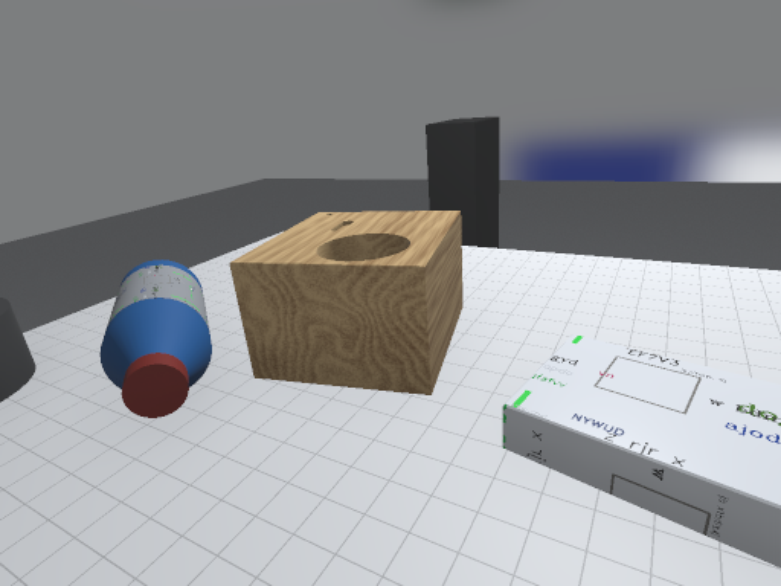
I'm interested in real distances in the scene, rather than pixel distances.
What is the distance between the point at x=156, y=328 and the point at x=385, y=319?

12.3 cm

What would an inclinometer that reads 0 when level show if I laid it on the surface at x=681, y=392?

0 deg

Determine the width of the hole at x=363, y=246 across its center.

5.5 cm

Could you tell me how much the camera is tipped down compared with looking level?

22 deg

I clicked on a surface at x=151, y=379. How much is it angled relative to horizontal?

90 deg

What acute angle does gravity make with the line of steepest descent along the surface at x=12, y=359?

0 deg

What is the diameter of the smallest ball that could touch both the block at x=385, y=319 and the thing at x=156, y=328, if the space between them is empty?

2.0 cm

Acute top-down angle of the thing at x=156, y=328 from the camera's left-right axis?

67 deg

